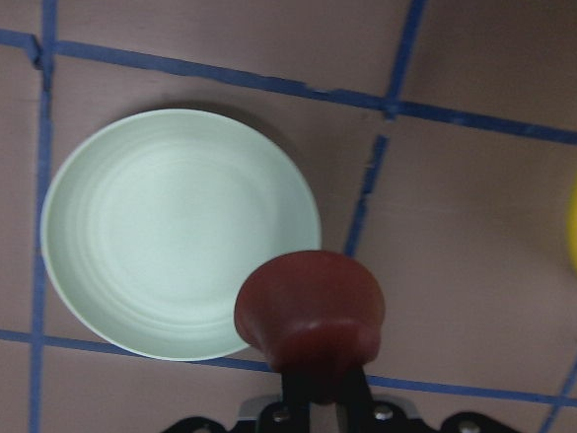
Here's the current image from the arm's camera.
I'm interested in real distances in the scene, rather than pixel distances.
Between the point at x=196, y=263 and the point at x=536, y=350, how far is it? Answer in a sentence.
Taking depth into account, the point at x=536, y=350 and the point at x=196, y=263 are 293 millimetres apart.
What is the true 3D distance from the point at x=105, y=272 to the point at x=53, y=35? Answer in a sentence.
The segment joining the point at x=105, y=272 and the point at x=53, y=35 has a length of 166 millimetres.
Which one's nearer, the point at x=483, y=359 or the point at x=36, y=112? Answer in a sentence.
Of the two, the point at x=483, y=359 and the point at x=36, y=112, the one nearest the camera is the point at x=36, y=112.
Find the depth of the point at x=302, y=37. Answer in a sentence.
The camera is separated from the point at x=302, y=37 by 295 millimetres.
